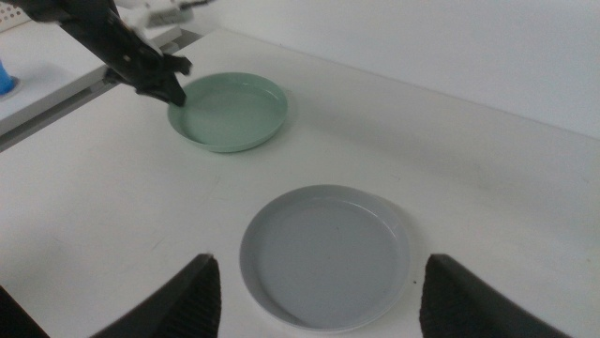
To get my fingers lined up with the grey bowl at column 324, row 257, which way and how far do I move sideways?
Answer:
Right 1.9 centimetres
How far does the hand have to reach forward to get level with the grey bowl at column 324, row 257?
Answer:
30.9 centimetres
